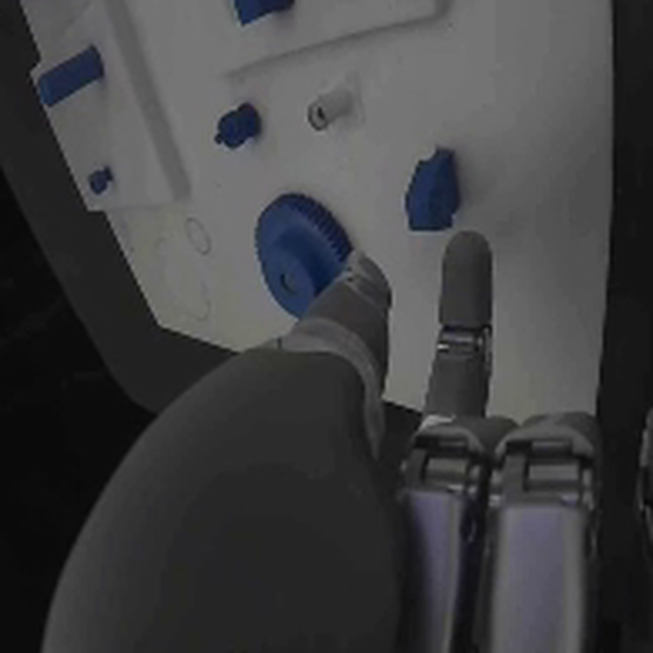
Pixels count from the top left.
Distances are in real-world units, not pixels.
spatial distance point (x=266, y=276) to point (x=242, y=82)	7.9cm
spatial distance point (x=651, y=229) to point (x=279, y=128)	16.1cm
spatial distance point (x=611, y=390) to point (x=430, y=1)	14.6cm
front-most of point (x=651, y=229), point (x=266, y=276)	point (x=651, y=229)
point (x=279, y=128) depth estimate	20.7cm
distance camera to point (x=611, y=390)	17.3cm
